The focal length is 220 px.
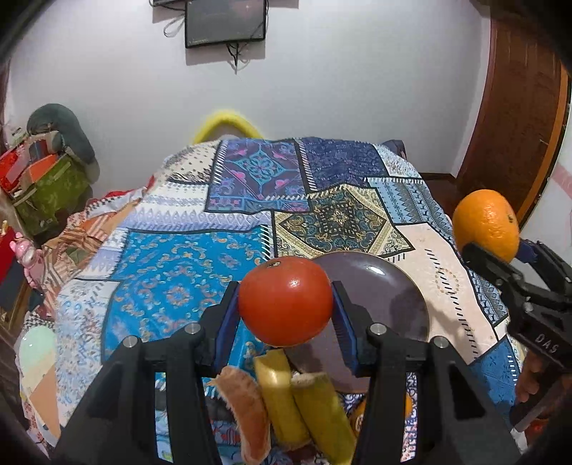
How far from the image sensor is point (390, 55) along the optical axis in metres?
0.918

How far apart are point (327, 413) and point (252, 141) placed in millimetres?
560

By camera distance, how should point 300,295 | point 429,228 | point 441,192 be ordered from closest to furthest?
point 300,295, point 429,228, point 441,192

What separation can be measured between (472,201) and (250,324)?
16.1 cm

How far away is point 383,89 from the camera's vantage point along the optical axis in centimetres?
109.0

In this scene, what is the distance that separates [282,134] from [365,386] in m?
1.281

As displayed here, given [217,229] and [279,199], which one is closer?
[217,229]

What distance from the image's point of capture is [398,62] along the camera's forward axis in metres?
0.951

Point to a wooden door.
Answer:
(518, 118)

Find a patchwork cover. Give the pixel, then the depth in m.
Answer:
(186,272), 0.277 m

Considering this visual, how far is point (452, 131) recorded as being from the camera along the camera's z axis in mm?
1384

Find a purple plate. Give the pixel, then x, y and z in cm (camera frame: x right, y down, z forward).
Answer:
(390, 297), at (13.9, 8.9, 26.2)

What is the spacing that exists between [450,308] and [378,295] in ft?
0.419

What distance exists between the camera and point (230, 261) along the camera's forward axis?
1.013 feet

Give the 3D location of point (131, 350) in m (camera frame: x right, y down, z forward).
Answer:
(-0.056, 0.043, 0.055)

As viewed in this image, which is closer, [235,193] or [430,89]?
[235,193]

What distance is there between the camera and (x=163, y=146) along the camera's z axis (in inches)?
42.13

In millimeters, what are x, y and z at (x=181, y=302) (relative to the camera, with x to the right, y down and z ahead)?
(-131, 89, 241)

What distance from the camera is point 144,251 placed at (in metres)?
0.298

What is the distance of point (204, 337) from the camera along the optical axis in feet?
0.231

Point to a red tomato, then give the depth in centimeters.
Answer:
(285, 300), 9.1 centimeters
